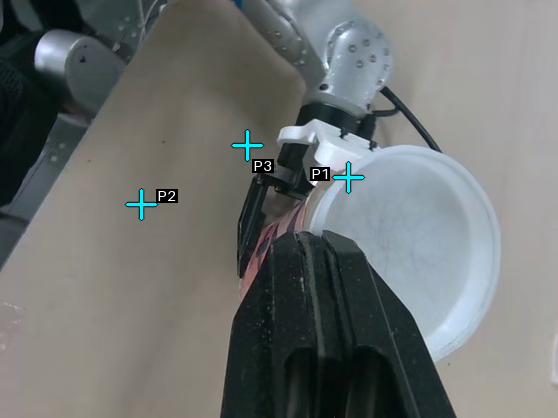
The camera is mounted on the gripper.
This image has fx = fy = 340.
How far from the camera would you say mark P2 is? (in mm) Estimated at 249 millimetres.
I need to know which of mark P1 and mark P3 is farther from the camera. The more distant is mark P3.
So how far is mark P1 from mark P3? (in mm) It's about 189 millimetres.
